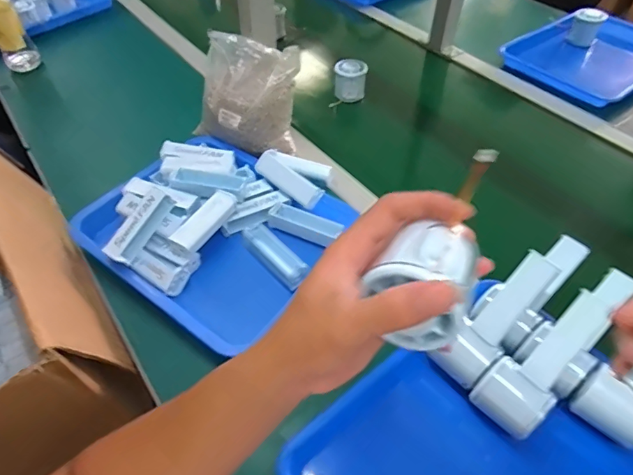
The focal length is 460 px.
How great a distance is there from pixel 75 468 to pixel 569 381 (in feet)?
1.457

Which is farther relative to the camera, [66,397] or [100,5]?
[100,5]

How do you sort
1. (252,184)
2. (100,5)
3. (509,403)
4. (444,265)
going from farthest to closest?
(100,5) → (252,184) → (509,403) → (444,265)

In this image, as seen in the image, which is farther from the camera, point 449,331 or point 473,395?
point 473,395

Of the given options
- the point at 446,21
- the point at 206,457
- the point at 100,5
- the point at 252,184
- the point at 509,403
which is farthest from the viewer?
the point at 100,5

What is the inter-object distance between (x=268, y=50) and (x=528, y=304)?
50.9cm

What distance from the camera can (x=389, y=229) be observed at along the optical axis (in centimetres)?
28.2

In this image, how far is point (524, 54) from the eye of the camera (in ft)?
3.426

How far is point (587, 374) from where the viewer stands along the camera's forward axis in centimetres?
45.3

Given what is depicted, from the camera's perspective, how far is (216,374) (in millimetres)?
310

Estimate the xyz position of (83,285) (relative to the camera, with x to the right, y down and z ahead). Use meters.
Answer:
(-0.298, 0.061, 0.587)

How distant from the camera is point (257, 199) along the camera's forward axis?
64.2 centimetres

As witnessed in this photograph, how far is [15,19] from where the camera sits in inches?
34.21

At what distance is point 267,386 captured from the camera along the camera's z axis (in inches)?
11.08

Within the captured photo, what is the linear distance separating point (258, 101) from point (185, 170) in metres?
0.150

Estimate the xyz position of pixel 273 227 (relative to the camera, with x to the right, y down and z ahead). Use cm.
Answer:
(-6.1, -1.4, 65.3)

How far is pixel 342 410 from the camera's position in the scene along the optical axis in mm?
458

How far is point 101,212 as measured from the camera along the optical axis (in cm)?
63.6

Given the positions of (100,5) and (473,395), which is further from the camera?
(100,5)

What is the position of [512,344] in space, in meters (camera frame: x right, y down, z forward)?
(0.201, 0.109, 0.481)

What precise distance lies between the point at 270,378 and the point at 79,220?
46.3cm

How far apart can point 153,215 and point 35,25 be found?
771mm

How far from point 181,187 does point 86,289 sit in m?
0.177
